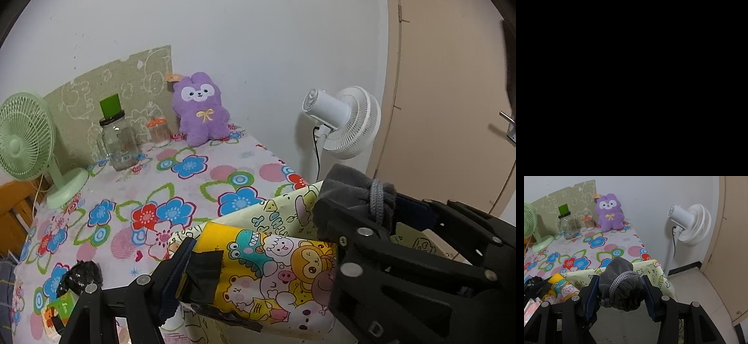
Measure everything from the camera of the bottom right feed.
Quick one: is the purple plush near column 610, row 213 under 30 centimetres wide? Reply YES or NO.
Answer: YES.
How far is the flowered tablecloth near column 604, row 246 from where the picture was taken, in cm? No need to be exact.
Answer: 42 centimetres.
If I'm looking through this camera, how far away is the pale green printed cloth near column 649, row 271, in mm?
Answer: 187 millimetres.
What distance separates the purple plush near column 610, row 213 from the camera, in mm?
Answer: 501 millimetres.
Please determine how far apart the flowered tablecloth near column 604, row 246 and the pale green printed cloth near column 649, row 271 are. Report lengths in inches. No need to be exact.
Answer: 10 inches.
